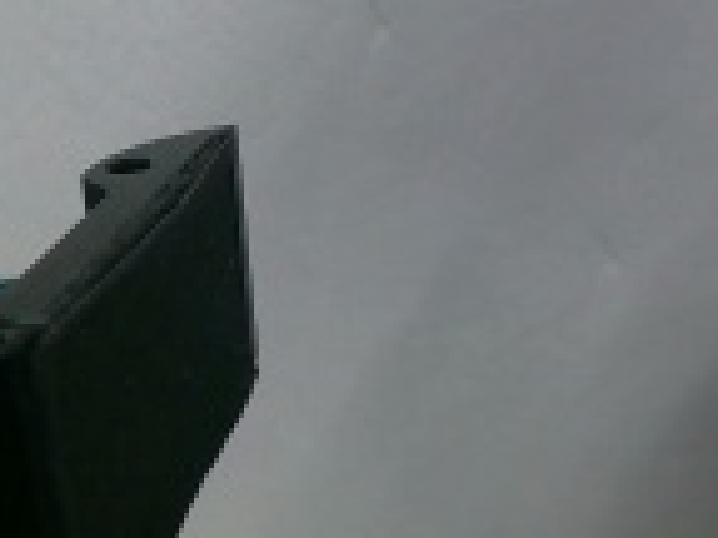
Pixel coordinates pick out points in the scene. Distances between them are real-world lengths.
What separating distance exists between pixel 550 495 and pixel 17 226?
93 mm

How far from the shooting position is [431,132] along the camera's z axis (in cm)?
14.7

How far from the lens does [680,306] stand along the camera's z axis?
0.14 meters

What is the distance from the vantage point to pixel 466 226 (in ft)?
0.49

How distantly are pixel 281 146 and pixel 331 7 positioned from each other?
0.02 m

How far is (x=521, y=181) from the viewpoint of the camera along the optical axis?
14.3cm

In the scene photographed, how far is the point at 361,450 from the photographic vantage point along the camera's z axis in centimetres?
16.6

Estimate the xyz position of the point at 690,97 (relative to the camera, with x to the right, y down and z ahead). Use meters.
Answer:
(0.042, -0.022, 0.130)

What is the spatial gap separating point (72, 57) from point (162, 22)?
0.056 ft

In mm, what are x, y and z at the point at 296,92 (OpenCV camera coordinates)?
(-8, -25, 154)

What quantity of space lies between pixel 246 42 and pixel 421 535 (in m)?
0.08

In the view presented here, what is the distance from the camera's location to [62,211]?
17.8 cm

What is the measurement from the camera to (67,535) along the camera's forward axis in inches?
2.87

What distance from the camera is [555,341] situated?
0.15 m

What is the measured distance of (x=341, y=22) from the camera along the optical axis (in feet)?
0.48

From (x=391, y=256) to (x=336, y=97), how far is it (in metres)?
0.02

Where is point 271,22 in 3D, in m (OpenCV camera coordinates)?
(-0.012, -0.035, 0.153)

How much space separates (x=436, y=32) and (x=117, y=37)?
51mm
